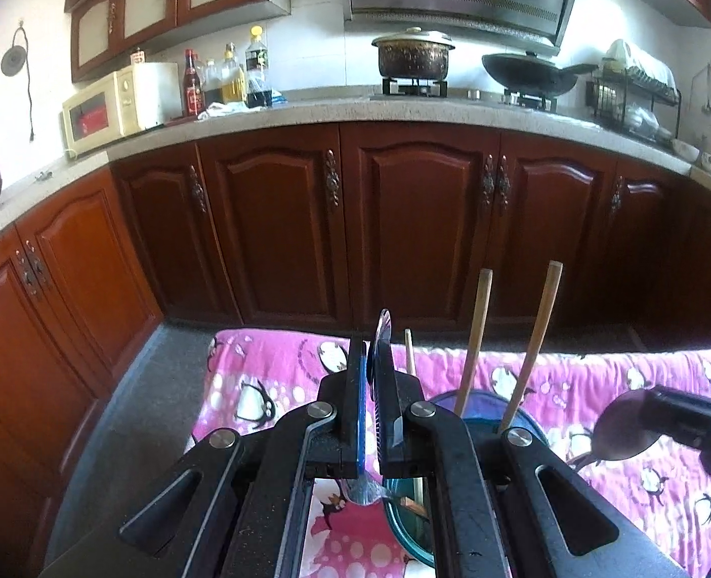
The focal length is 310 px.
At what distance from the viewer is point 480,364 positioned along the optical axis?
0.307 meters

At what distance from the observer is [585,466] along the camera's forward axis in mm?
228

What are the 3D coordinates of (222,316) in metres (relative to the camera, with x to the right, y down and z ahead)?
(-0.487, 0.102, 1.073)

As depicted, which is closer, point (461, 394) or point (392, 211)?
point (461, 394)

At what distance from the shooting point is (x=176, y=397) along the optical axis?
885 millimetres

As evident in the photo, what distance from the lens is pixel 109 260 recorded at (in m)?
0.798

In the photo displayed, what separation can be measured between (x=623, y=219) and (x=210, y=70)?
1477 mm

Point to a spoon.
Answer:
(624, 430)

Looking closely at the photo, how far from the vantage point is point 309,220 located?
821mm

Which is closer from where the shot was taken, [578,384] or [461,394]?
[461,394]

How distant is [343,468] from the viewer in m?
0.066

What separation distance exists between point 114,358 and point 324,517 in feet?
3.306

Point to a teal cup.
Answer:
[520,419]

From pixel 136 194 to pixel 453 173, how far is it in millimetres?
959

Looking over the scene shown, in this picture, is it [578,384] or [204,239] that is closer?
[578,384]

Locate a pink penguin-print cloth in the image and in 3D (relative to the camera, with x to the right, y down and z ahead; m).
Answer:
(280,379), at (-0.081, 0.097, 0.320)

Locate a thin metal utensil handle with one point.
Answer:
[384,328]

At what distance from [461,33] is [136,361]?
1757mm

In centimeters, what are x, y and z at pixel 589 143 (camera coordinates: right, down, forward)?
(60.7, -37.1, 57.6)

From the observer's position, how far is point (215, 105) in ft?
2.465

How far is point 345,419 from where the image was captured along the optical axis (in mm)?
78
